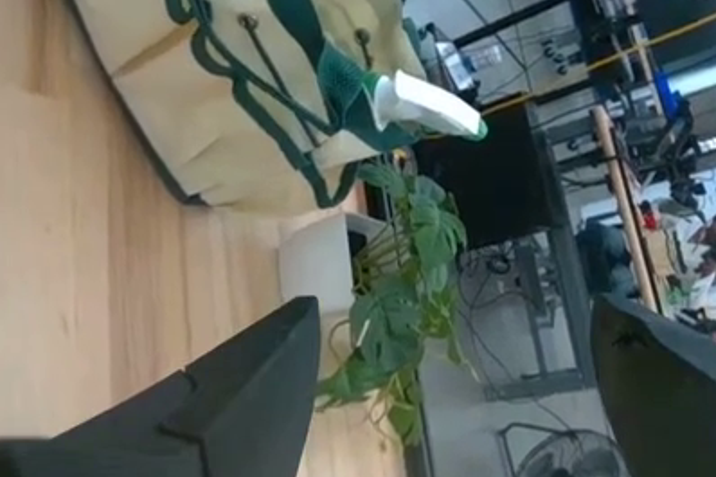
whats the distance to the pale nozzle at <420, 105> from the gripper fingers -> 0.21 m away.
